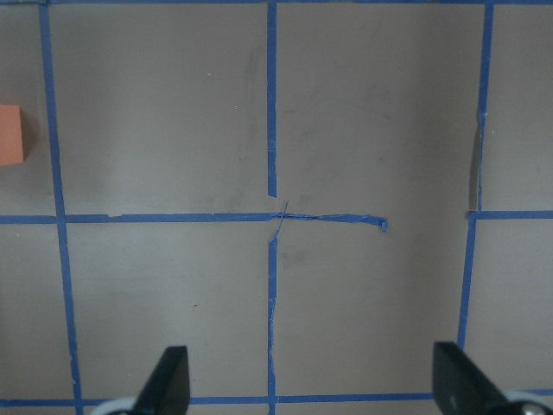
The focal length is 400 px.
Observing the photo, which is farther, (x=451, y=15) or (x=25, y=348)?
(x=25, y=348)

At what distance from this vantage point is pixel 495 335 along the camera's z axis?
1.656 ft

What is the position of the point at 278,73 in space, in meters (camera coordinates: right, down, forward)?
(0.001, -0.148, 0.439)

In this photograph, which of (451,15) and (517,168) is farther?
(517,168)

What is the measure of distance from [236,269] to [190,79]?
0.728 feet

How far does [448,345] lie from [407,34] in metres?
0.386

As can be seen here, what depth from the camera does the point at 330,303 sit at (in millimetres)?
491

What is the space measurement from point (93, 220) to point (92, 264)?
5.4 cm

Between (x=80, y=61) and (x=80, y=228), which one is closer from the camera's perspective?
(x=80, y=61)

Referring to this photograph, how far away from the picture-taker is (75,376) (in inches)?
19.77

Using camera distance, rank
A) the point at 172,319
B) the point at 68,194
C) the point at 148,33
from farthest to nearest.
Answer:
the point at 172,319 > the point at 68,194 > the point at 148,33

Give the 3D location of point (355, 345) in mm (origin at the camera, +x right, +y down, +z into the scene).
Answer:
(98, 171, 503)

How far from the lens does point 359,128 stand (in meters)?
0.452

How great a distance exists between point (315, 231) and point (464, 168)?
0.611 ft

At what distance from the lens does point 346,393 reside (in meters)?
0.516

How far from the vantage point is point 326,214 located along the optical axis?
47.0 centimetres

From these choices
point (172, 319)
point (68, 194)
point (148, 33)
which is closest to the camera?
point (148, 33)

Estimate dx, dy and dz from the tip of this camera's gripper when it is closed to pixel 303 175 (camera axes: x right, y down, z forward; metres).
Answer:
(0.018, -0.097, 0.300)

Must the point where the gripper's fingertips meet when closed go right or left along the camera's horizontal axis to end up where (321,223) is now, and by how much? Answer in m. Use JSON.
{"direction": "right", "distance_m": 0.040}

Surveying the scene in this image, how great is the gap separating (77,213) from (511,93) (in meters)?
0.512

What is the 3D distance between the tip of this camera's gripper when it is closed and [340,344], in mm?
366

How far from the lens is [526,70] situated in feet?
1.456

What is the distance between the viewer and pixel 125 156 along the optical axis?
1.483 feet

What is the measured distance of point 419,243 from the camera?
47.9cm

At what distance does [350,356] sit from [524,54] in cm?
40.5

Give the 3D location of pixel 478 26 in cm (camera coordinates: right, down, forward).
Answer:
(21.8, -19.8, 43.4)

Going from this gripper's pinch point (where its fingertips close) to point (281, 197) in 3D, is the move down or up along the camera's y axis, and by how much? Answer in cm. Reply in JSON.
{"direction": "up", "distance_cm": 7.1}
